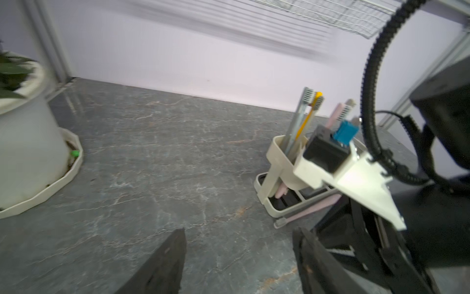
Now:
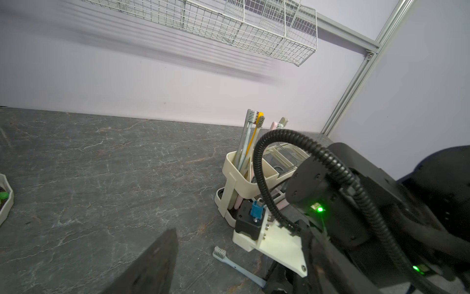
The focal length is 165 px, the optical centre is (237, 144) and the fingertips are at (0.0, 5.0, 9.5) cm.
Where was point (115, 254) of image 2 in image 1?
[159, 222]
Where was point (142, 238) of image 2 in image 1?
[183, 210]
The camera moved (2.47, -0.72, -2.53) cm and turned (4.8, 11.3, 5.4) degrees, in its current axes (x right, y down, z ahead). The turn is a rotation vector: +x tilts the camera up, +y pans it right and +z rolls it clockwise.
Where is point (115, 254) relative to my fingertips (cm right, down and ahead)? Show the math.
Same point in image 1: (159, 222)
Lens distortion: small
With the camera's turn undone = (159, 222) rotated by (-4.8, -11.3, -5.4) degrees = (119, 261)
Disparity in y = 261 - 254 = 7 px, too small to triangulate
Depth by eye: about 23.8 cm
Right of the camera: about -17.6 cm
Down from the camera: about 14.9 cm
Offset = (right, down, depth) - fingertips = (-17.6, 14.9, 23.8) - (0.0, 5.0, 9.5) = (-17.6, 9.9, 14.3) cm
Between the fingers? no
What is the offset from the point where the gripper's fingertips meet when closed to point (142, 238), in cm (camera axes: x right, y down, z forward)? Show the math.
Same point in image 1: (183, 210)
Lens distortion: small
With the camera's turn undone = (183, 210) rotated by (-4.8, -11.3, -5.4) degrees = (149, 241)
Disparity in x = 149 - 142 = 7 px, too small to triangulate
Depth by eye: about 26.4 cm
Right of the camera: about -15.1 cm
Down from the camera: about 13.9 cm
Offset = (right, down, depth) - fingertips = (-15.1, 13.9, 26.4) - (0.0, 5.0, 9.5) = (-15.1, 8.9, 16.9) cm
Between the fingers? no
